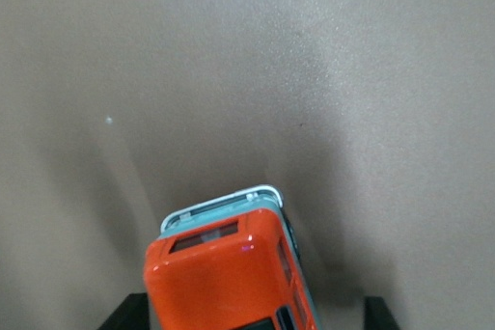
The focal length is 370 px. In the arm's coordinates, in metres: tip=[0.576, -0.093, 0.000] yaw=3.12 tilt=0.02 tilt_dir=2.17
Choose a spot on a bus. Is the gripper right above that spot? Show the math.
Bus: at (234, 306)
Where the gripper would land: (260, 306)
Gap right in the picture ≈ -0.006 m
Gap up in the picture ≈ 0.026 m
Picture right, in the arm's axes = (cos(yaw), sin(yaw)) = (cos(3.12), sin(3.12)) = (-1.000, 0.022)
Picture up, in the arm's axes = (-sin(yaw), cos(yaw)) = (-0.022, -1.000)
Move = gap right × picture right + gap up × picture up = -0.006 × (-1.000, 0.022) + 0.026 × (-0.022, -1.000) = (0.005, -0.026) m
Goal = tip + move = (0.576, -0.093) + (0.005, -0.026) = (0.581, -0.119) m
Distance to move = √(0.005² + (-0.026)²) = 0.026 m
Lined up (within 0.02 m)? 0.026 ≥ 0.02, so no
